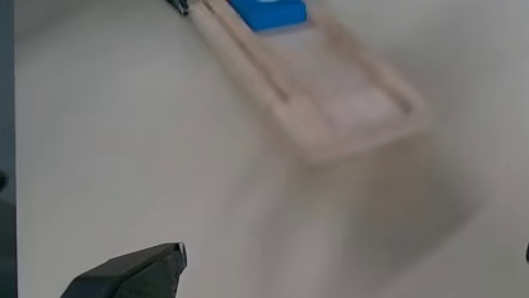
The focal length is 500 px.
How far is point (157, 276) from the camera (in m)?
0.089
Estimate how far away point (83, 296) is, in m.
0.070
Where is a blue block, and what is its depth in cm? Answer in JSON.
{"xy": [270, 7], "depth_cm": 23.0}
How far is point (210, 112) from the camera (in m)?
0.214
